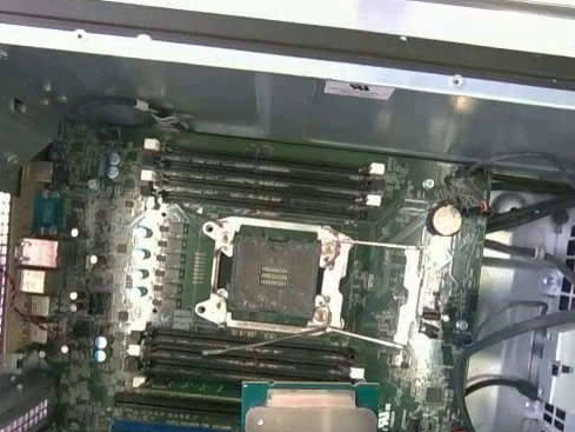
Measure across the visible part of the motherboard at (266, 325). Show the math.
True size ~ 30.1 cm
Edge pixels: (23, 308), (461, 340)
Size in pixels = sqrt((461 - 23)**2 + (340 - 308)**2) = 439 px
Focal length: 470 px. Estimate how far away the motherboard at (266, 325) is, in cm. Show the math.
Distance from the camera = focal length * true size / size in pixels = 470 * 30.1 / 439 = 32.2 cm
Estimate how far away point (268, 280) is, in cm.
32.2
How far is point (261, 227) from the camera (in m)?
0.32
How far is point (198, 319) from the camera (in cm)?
32.6
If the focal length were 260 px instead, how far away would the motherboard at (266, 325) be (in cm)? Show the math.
Distance from the camera = focal length * true size / size in pixels = 260 * 30.1 / 439 = 17.8 cm
